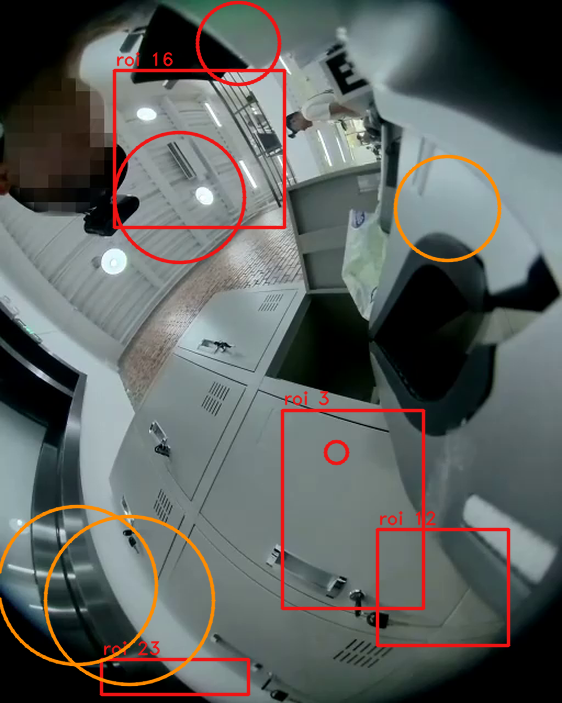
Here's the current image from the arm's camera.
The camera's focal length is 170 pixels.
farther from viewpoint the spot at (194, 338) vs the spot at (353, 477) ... the spot at (194, 338)
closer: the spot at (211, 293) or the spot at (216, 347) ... the spot at (216, 347)
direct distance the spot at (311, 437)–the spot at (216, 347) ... 13.7 inches
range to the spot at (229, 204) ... 161.8 inches
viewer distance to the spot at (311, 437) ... 8.8 inches
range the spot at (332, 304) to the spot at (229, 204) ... 235.8 inches
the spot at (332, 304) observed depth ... 16.5 inches
